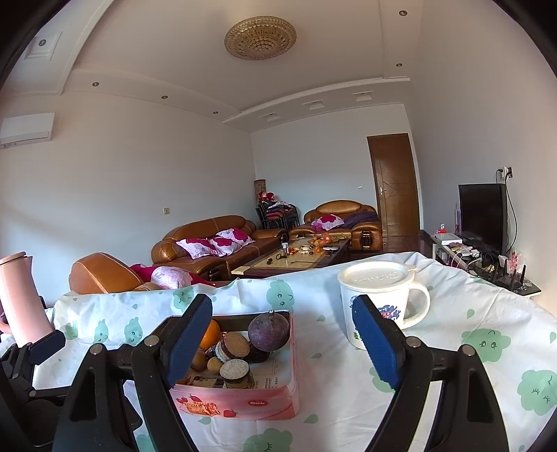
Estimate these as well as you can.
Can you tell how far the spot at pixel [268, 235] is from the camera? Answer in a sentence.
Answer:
In this image, the depth of the spot at pixel [268, 235] is roughly 3.74 m.
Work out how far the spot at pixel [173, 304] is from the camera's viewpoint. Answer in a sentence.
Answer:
As far as I can tell, the spot at pixel [173, 304] is 0.34 m from the camera.
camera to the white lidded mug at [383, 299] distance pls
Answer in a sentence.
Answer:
Looking through the camera, the white lidded mug at [383, 299] is about 0.21 m away.
